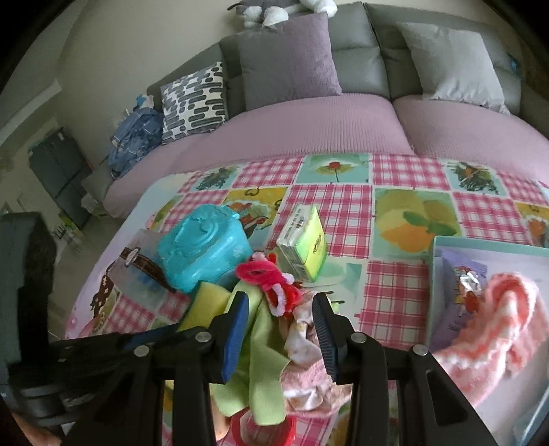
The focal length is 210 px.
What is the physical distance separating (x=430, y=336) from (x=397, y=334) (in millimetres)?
38

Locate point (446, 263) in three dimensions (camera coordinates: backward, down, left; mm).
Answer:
(-141, 19, -148)

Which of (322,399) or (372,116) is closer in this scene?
(322,399)

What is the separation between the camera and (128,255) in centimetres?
24.2

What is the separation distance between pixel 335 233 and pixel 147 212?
0.448m

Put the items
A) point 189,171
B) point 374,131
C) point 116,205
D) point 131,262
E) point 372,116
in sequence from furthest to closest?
point 116,205 > point 189,171 > point 372,116 > point 374,131 > point 131,262

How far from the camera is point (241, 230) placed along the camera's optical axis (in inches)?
6.98

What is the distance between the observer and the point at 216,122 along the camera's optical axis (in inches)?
33.94

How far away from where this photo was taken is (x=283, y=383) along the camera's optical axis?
113 mm

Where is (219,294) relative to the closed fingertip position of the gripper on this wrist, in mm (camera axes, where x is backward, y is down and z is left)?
(-20, 2, 45)

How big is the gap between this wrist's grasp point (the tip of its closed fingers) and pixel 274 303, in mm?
21

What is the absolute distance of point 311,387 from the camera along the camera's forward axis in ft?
0.367

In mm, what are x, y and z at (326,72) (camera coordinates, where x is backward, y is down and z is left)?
(-559, -606, -174)

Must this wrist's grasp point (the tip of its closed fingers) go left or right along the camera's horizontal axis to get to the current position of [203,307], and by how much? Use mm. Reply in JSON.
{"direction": "left", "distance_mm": 57}

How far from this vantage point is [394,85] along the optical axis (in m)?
0.574

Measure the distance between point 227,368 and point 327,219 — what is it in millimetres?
217

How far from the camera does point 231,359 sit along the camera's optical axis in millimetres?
75

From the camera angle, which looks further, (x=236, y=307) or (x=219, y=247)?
(x=219, y=247)

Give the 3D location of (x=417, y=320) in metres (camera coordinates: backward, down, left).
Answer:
(-0.147, 0.068, -0.122)

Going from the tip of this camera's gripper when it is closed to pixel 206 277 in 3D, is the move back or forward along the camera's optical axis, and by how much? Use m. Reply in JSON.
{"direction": "forward", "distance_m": 0.036}

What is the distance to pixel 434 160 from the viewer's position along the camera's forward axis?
0.256 metres

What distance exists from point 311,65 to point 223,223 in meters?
0.738

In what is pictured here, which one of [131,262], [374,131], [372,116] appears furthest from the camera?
[372,116]

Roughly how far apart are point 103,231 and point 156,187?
2278 mm

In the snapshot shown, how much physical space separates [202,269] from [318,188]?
20.7 cm

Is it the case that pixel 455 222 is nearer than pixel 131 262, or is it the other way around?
pixel 455 222

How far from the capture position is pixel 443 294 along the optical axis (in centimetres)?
12.8
